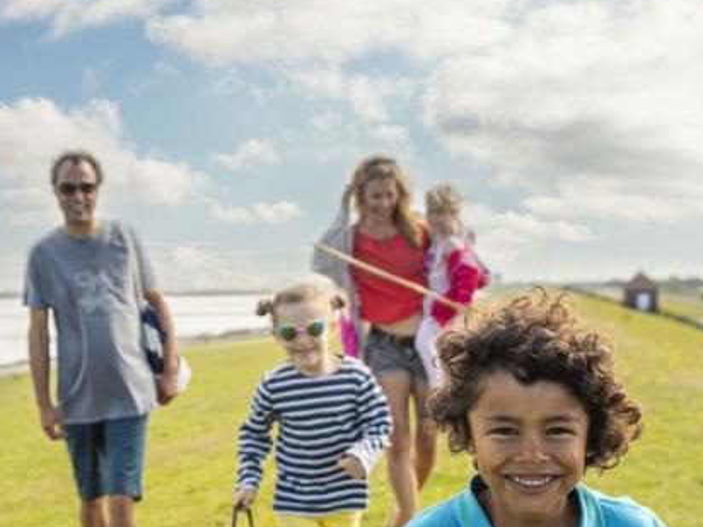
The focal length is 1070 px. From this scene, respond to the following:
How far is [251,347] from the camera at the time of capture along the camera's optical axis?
5896 centimetres

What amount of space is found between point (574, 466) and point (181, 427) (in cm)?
1786

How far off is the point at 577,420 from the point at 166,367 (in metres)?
4.01

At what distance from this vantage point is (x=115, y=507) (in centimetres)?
569

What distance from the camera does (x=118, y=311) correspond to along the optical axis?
583 centimetres

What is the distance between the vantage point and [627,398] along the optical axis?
2.60 metres

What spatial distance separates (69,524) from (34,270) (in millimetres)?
5772

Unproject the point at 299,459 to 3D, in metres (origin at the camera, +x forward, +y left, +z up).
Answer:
(4.70, 0.23, -0.87)

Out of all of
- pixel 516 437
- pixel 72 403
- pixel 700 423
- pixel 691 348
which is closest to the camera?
pixel 516 437

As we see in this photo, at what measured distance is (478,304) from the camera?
8.75ft

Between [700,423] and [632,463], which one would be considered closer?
[632,463]

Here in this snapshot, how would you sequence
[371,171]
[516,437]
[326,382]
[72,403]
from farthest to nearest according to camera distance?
1. [371,171]
2. [72,403]
3. [326,382]
4. [516,437]

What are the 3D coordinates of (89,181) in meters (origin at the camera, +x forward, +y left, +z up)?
(5.81, 1.44, 0.46)

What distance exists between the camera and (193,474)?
1300cm

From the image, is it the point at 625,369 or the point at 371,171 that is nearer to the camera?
the point at 371,171

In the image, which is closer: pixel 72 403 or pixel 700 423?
pixel 72 403

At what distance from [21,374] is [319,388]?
63700 mm

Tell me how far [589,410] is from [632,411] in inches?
6.6

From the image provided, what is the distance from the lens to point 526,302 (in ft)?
8.63

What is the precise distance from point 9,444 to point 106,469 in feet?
51.3

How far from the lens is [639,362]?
2861 centimetres

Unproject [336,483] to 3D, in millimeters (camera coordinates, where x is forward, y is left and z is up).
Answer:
(4724, 66, -974)

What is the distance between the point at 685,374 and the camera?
26.9 m
